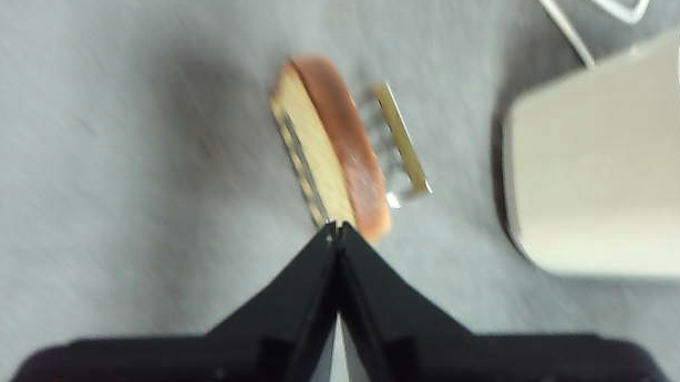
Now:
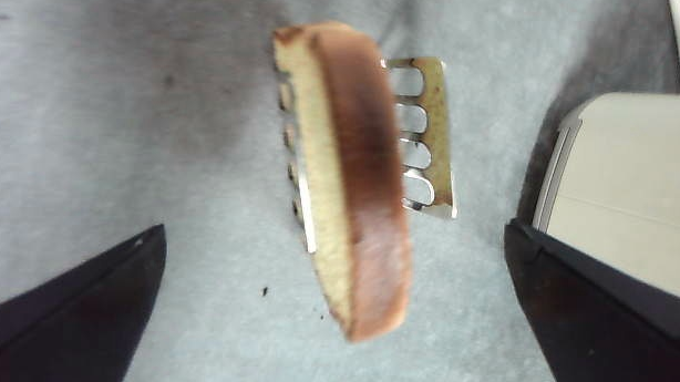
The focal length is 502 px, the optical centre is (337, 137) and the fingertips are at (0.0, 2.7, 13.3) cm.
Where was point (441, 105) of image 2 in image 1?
[396, 115]
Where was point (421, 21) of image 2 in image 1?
[373, 77]
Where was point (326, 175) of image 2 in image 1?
[319, 140]
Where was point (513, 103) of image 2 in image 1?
[461, 119]
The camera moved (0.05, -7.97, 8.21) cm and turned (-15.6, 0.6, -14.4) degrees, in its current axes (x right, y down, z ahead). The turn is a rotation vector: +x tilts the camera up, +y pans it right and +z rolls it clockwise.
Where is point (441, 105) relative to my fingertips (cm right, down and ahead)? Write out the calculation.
In image 1: (396, 115)
Lens distortion: small
Corrected for the turn = (396, 115) rotated by (15.6, -0.6, 14.4) degrees = (415, -10)
Shift in y = -10 - 105 = -115 px
Pixels from centre = -10 - 137 = -147 px
Depth = (focal length * move down - pixels from centre * move ahead) / shift = (502 * (-7.97) - (-147) * 8.21) / (-115) = (-4000.94 - (-1206.87)) / (-115) = -2794.07 / (-115) = 24.3 cm
Right of the camera = (x - centre x) * depth / focal length = (441 - 337) * 24.3 / 502 = 5.0 cm
Down from the camera = (y - centre y) * depth / focal length = (105 - 137) * 24.3 / 502 = -1.5 cm
From the fingertips = (right, down, depth) - fingertips = (5.0, -1.5, 24.3) - (0.0, 2.7, 13.3) = (5.0, -4.2, 11.0) cm
Would the fingertips close on that exact spot? no
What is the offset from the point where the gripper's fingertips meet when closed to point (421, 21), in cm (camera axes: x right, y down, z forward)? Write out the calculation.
In image 1: (373, 77)
Lens distortion: small
Corrected for the turn = (373, 77) rotated by (15.6, -0.6, 14.4) degrees = (403, -57)
Shift in y = -57 - 21 = -78 px
Pixels from centre = -57 - 137 = -194 px
Depth = (focal length * move down - pixels from centre * move ahead) / shift = (502 * (-7.97) - (-194) * 8.21) / (-78) = (-4000.94 - (-1592.74)) / (-78) = -2408.2 / (-78) = 30.9 cm
Right of the camera = (x - centre x) * depth / focal length = (421 - 337) * 30.9 / 502 = 5.2 cm
Down from the camera = (y - centre y) * depth / focal length = (21 - 137) * 30.9 / 502 = -7.1 cm
From the fingertips = (right, down, depth) - fingertips = (5.2, -7.1, 30.9) - (0.0, 2.7, 13.3) = (5.2, -9.8, 17.6) cm
Would the fingertips close on that exact spot? no
